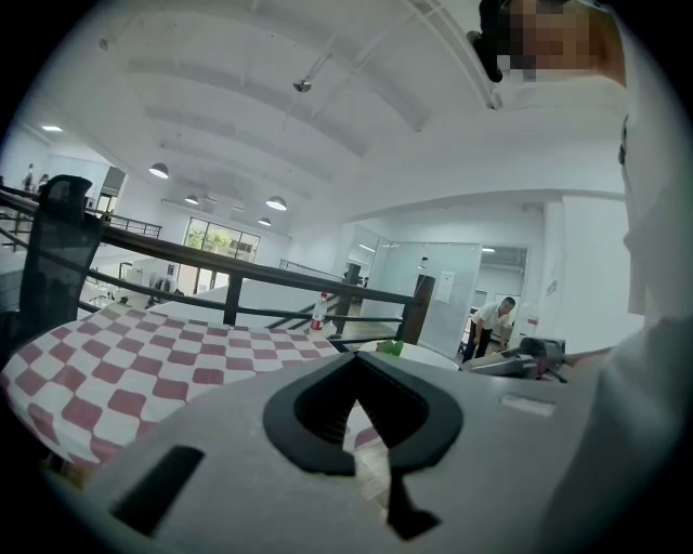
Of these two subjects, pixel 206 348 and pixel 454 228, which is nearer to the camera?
pixel 206 348

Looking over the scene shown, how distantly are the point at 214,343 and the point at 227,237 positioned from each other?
261.88 inches

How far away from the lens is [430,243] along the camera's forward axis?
398.2cm

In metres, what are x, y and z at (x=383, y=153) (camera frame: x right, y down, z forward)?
(0.625, -2.382, 2.712)

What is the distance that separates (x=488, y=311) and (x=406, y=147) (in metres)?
2.95

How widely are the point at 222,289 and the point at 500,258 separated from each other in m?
7.35

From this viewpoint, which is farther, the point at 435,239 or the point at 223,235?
the point at 223,235

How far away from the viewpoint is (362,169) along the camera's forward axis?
3.17 metres

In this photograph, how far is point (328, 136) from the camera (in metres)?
2.80

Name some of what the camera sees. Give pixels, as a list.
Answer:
- plate [418, 353]

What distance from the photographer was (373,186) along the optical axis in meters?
2.75

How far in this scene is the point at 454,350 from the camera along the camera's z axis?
2.96 meters

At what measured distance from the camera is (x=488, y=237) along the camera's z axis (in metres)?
2.88

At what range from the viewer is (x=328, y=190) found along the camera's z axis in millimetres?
4278

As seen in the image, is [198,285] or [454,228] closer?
[454,228]

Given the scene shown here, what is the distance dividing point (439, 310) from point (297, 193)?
5560 millimetres

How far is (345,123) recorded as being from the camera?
2.54m

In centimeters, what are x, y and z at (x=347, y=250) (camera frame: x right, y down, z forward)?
(-11.1, -63.6, 406.4)
